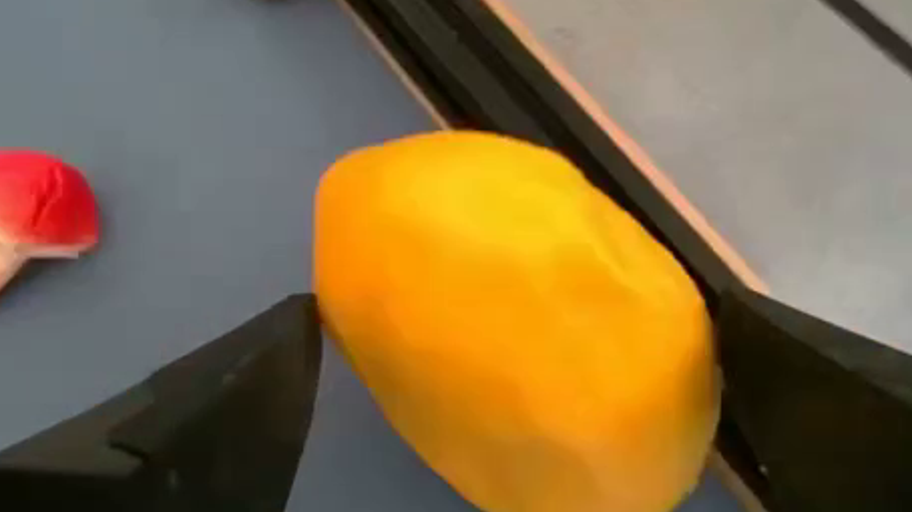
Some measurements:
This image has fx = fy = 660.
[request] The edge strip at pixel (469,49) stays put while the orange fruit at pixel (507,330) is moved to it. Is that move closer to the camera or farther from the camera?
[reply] farther
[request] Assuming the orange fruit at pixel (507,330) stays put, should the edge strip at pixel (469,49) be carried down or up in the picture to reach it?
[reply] down
